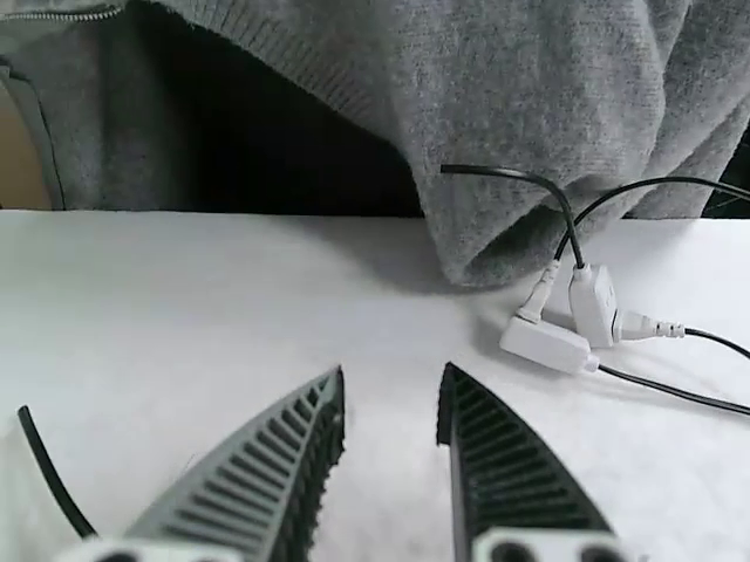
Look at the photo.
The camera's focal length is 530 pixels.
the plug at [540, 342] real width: 0.9 inches
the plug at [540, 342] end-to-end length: 1.9 inches
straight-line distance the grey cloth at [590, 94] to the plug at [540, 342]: 5.0 inches
